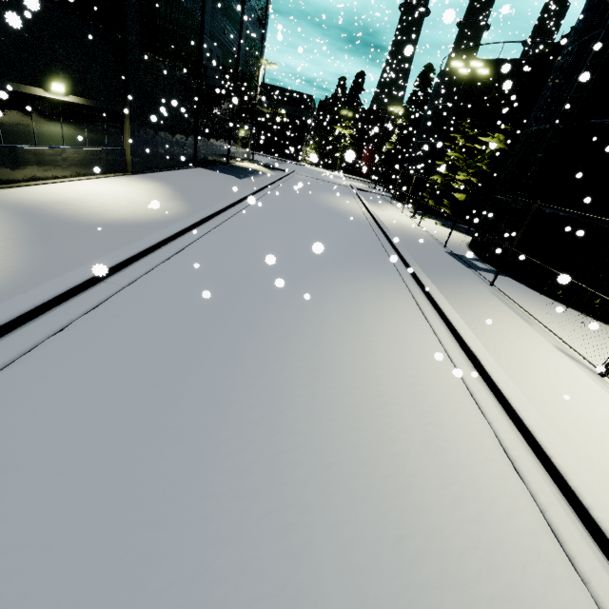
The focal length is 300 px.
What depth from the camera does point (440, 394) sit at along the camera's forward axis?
199 inches

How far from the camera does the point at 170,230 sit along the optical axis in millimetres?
8297

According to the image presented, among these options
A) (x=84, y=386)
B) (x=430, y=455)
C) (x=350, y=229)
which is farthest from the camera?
(x=350, y=229)

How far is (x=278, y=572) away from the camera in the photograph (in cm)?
250

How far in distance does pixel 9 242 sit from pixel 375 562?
898 cm

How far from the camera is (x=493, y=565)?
9.52 ft

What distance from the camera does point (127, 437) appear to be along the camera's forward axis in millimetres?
3209

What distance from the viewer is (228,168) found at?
25453mm

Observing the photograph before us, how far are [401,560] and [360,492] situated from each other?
649 mm

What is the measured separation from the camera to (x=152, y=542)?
2.48 meters

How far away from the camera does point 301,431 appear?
3783 millimetres

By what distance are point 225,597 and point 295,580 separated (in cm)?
56

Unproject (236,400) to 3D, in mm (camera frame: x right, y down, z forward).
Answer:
(-893, 1255, 3996)

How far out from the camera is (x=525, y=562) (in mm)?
3002

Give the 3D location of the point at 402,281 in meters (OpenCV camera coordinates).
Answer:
(3.22, -0.76, 9.95)

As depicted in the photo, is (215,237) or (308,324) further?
(215,237)

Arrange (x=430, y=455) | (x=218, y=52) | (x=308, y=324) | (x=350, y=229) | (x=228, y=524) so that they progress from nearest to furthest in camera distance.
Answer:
(x=228, y=524)
(x=430, y=455)
(x=308, y=324)
(x=350, y=229)
(x=218, y=52)

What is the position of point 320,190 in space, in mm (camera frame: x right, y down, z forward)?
(1410, -10211, 27344)

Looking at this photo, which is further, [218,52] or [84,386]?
[218,52]

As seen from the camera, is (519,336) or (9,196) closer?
(519,336)

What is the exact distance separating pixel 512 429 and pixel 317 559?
3.60 metres

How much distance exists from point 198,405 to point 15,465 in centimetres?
166

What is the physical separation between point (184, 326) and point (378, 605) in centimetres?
428
